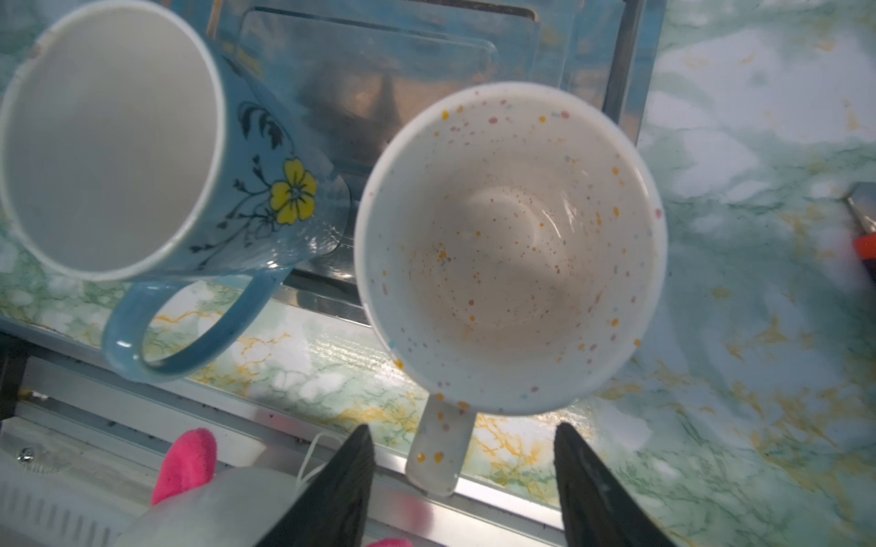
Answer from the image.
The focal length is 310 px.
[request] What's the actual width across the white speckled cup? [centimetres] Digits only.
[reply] 8.6
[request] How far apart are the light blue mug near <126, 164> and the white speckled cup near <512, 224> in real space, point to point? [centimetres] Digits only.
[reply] 17.3
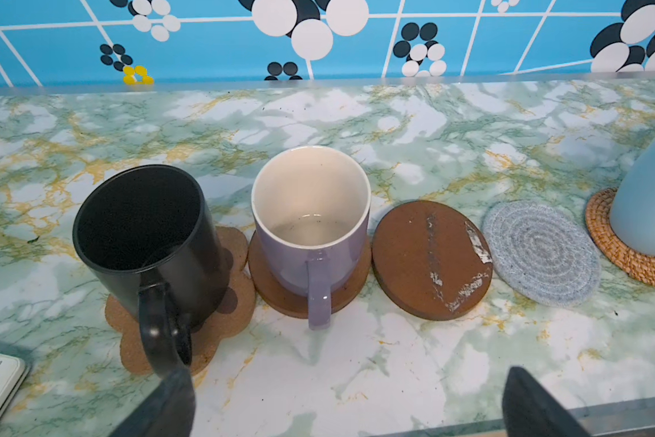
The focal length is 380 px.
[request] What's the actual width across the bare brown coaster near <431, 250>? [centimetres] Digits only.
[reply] 10.6
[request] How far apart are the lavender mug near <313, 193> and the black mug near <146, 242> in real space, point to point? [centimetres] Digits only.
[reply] 14.1
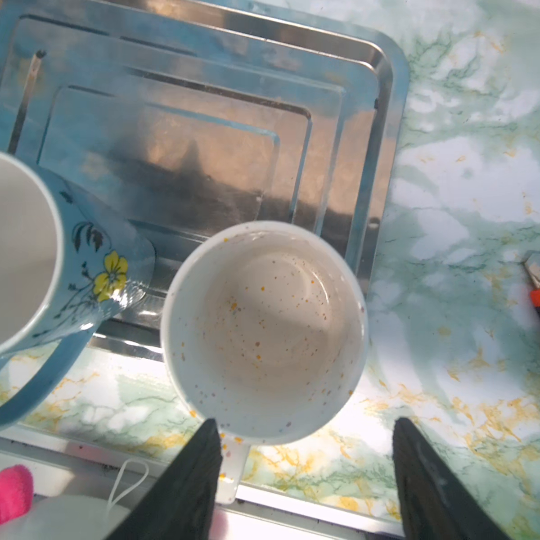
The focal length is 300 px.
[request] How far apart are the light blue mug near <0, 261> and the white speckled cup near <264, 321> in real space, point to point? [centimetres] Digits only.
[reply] 15.2
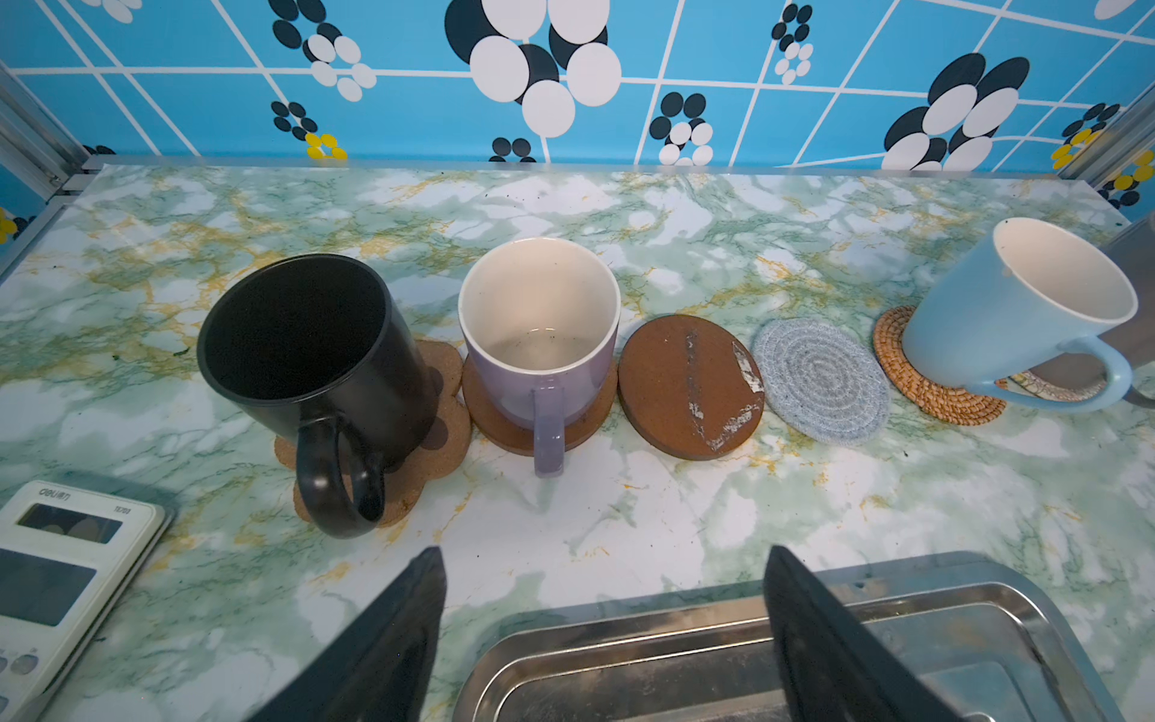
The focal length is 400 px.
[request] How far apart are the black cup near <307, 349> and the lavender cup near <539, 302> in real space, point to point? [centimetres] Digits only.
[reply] 14.0
